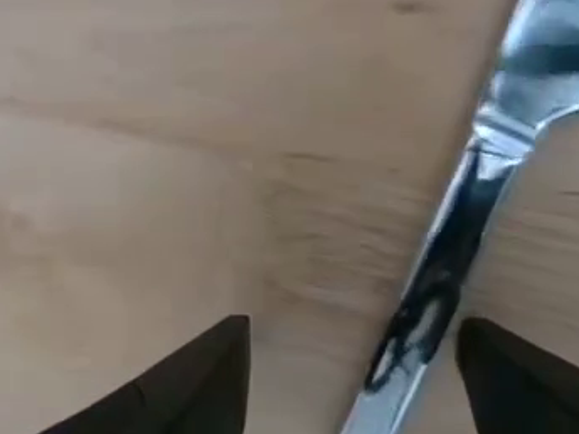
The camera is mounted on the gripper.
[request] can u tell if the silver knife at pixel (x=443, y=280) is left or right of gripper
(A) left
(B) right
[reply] (B)
